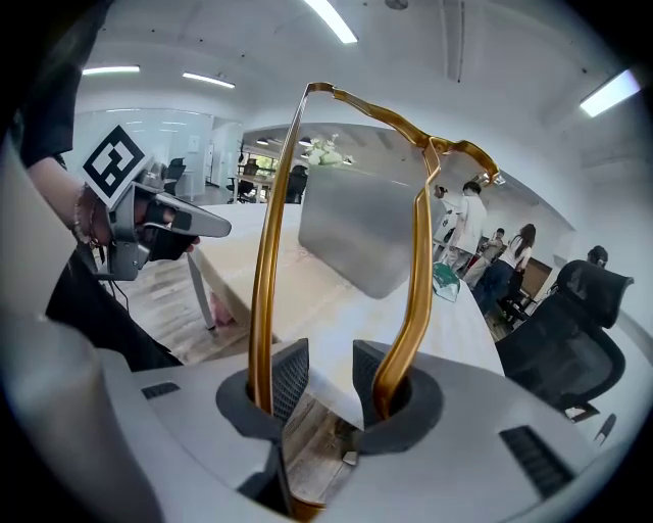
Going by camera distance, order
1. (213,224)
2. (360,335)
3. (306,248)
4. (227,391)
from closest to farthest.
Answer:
(227,391)
(213,224)
(360,335)
(306,248)

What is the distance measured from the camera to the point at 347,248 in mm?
330

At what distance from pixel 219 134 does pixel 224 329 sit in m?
5.766

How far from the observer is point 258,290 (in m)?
0.061

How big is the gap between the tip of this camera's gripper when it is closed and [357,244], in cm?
22.8

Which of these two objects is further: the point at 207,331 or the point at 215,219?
the point at 207,331

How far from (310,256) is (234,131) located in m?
5.808

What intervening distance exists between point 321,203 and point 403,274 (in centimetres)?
23.9

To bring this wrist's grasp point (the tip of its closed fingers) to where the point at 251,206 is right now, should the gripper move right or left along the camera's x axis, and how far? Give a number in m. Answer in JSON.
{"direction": "left", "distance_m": 0.414}

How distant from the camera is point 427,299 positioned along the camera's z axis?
0.206 ft

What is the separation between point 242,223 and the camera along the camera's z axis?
0.523m

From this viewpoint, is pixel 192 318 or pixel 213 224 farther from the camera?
pixel 192 318

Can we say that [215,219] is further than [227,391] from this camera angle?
Yes

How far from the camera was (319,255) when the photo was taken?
413mm

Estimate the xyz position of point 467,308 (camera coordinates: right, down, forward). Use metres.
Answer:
(0.508, 0.170, 0.437)

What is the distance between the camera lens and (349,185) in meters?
0.281

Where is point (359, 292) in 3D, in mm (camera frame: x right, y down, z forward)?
(69, 68, 335)

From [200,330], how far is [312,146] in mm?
1353

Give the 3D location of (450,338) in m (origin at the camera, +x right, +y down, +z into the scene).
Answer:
(0.285, 0.179, 0.284)

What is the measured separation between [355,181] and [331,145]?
37.4cm

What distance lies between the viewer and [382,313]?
0.979ft

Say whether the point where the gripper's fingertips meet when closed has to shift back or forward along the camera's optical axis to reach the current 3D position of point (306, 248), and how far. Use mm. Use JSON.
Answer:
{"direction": "forward", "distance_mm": 349}

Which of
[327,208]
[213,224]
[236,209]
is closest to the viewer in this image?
[213,224]

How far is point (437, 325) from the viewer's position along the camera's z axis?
318 millimetres

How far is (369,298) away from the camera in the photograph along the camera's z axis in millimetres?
327

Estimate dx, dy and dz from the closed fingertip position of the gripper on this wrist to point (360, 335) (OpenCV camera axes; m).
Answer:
(0.059, 0.066, 0.128)

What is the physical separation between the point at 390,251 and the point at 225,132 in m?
6.082
